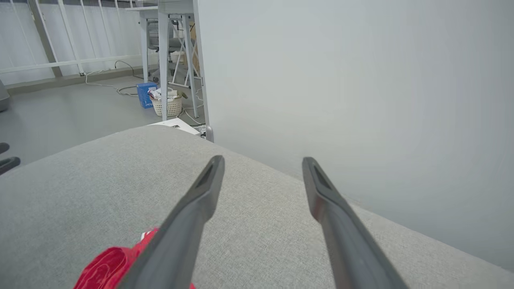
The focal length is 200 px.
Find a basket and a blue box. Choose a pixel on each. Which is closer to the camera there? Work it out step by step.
Basket: at (174, 110), depth ≈ 158.6 cm
Blue box: at (143, 86), depth ≈ 175.0 cm
Compare the depths: 158.6 < 175.0
Closer to the camera: basket
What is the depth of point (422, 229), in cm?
46.7
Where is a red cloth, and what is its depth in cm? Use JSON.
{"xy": [104, 272], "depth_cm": 19.3}
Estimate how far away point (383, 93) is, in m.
0.417
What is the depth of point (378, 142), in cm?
46.2
